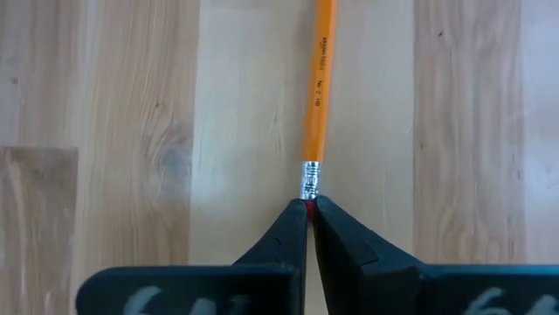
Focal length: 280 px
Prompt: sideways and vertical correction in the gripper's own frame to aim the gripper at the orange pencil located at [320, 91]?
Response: right: 4 millimeters, up: 43 millimeters

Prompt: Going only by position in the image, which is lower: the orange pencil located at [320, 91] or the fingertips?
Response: the fingertips

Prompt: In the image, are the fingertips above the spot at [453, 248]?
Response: yes

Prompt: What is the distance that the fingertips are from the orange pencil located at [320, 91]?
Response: 45 millimeters

